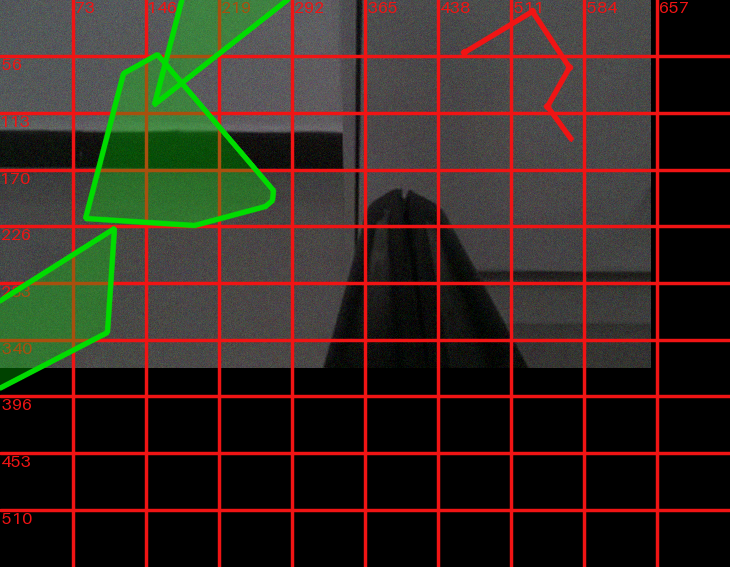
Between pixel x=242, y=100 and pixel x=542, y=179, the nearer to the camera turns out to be pixel x=542, y=179.
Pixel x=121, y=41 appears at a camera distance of 56 centimetres.
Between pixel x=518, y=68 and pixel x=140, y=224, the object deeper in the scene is pixel x=140, y=224.
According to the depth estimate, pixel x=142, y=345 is 54 centimetres from the camera.
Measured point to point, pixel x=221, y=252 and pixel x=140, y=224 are 10 centimetres apart.
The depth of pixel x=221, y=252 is 61 centimetres.
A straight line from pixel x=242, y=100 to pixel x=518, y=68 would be 37 centimetres long.
